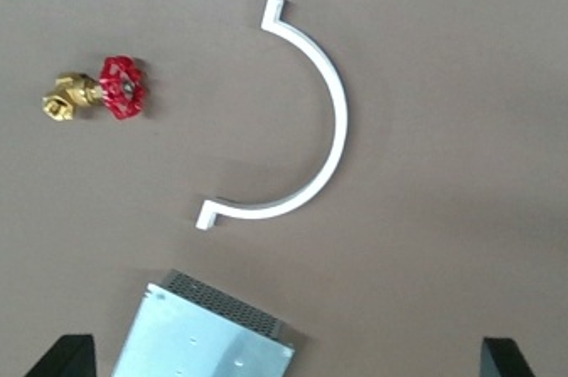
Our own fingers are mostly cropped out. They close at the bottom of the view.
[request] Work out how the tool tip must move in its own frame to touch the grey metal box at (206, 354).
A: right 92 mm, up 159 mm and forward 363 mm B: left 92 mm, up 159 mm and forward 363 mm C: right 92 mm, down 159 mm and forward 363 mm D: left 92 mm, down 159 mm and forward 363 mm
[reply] D
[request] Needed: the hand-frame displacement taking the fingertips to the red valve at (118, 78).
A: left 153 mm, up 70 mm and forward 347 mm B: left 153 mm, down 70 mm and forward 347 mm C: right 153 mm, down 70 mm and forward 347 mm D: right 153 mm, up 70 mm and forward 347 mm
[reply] A
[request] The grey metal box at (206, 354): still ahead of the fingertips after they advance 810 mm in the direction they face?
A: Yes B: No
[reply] B
